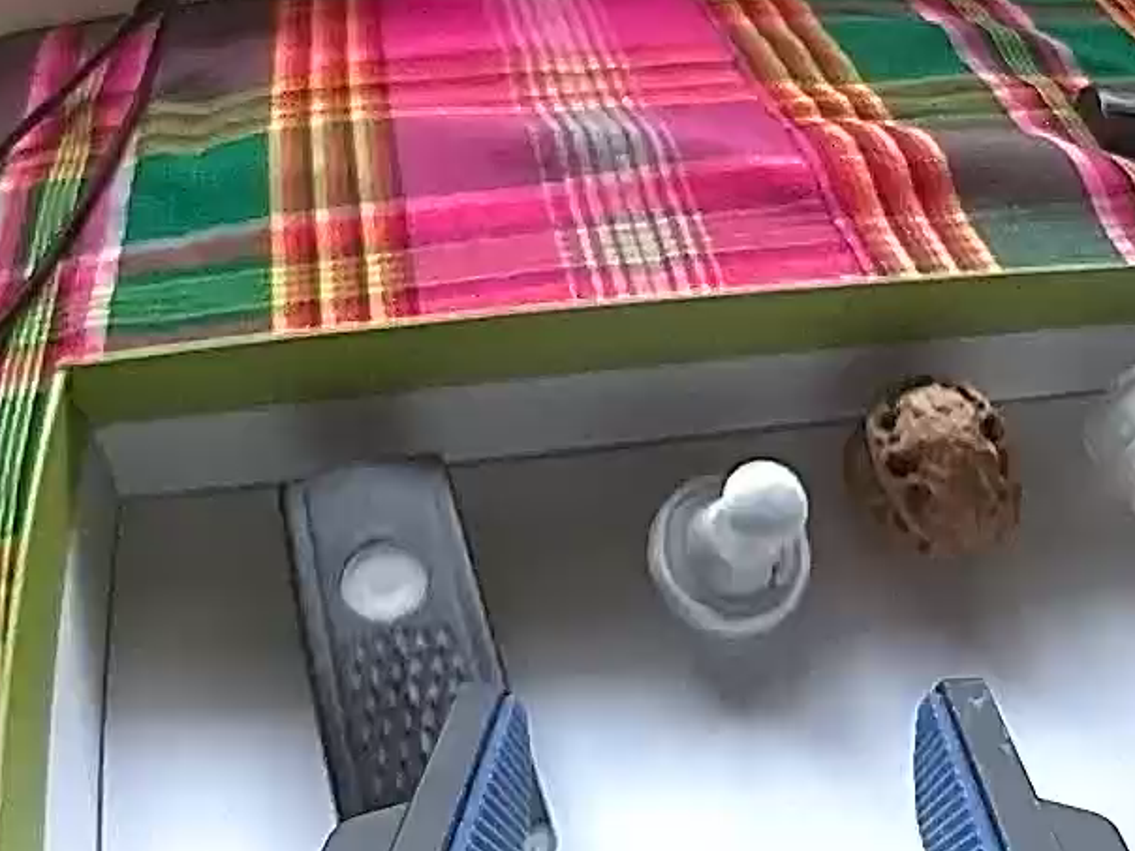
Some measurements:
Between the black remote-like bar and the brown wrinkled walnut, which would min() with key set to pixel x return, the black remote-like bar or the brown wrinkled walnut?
the black remote-like bar
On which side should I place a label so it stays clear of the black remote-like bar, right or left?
right
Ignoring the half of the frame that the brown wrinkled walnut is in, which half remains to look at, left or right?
left
